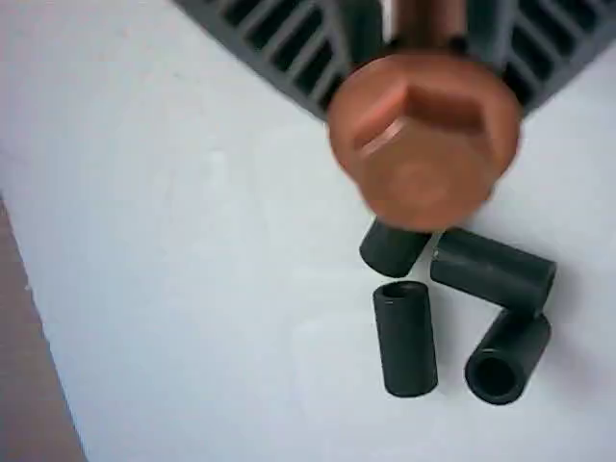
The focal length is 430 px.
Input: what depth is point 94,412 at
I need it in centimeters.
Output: About 21 centimeters
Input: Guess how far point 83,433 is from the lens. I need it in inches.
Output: About 8 inches
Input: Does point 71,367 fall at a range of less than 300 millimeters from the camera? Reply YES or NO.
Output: YES
